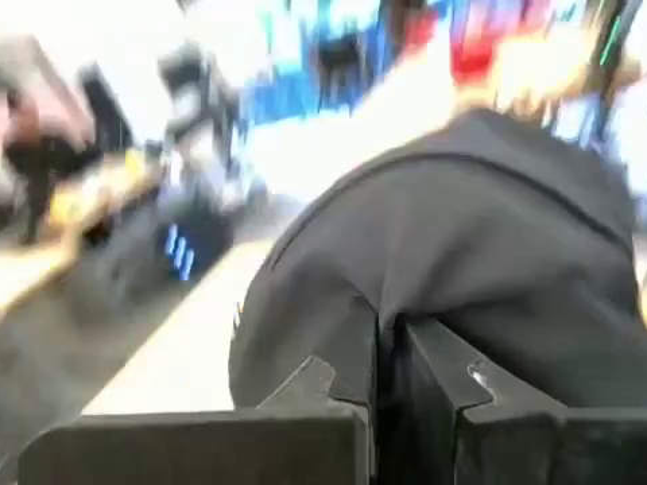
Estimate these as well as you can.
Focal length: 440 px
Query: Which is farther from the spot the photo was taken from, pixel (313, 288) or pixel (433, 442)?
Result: Pixel (313, 288).
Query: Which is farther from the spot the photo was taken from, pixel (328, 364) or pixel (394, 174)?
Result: Pixel (394, 174).
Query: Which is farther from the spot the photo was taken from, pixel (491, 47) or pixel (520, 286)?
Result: Pixel (491, 47).
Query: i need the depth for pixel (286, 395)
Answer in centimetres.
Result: Roughly 6.2 centimeters.
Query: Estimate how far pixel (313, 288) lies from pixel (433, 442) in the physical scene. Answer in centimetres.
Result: Roughly 5.2 centimeters.
